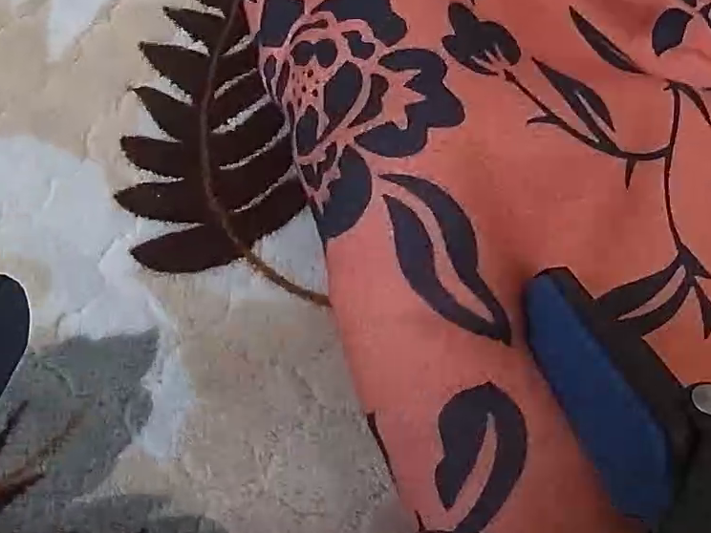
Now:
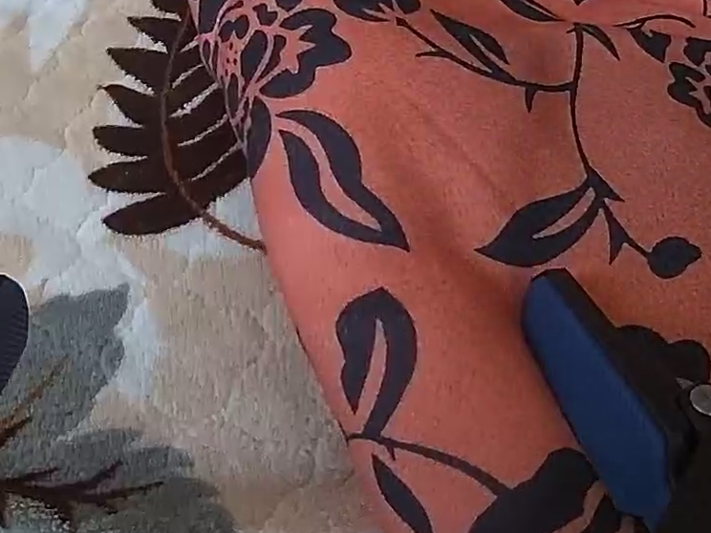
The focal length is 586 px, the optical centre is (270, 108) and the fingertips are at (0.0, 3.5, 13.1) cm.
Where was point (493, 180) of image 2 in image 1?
[592, 255]
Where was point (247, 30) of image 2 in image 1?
[334, 58]
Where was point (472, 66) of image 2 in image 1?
[580, 134]
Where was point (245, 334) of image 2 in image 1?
[291, 394]
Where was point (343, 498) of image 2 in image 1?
out of view
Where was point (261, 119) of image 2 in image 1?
[355, 174]
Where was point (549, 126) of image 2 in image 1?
[644, 196]
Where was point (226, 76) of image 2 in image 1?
[298, 106]
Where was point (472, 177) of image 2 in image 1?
[572, 253]
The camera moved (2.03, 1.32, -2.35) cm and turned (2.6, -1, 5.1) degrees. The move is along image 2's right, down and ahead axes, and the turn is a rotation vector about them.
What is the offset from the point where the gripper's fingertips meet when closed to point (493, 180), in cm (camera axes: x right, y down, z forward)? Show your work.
Same point in image 1: (592, 255)
Lens distortion: too large to triangulate
Depth ≈ 12.0 cm
Right of the camera ≈ 4.8 cm
Down from the camera ≈ 1.6 cm
From the fingertips = (right, down, depth) - fingertips = (4.8, 1.6, 12.0) - (0.0, 3.5, 13.1) = (4.8, -1.9, -1.1) cm
Between the fingers? no
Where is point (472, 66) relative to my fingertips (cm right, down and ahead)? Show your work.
Same point in image 1: (580, 134)
Lens distortion: too large to triangulate
Depth ≈ 13.7 cm
Right of the camera ≈ 4.9 cm
Down from the camera ≈ -1.0 cm
From the fingertips = (right, down, depth) - fingertips = (4.9, -1.0, 13.7) - (0.0, 3.5, 13.1) = (4.9, -4.5, 0.6) cm
Between the fingers? no
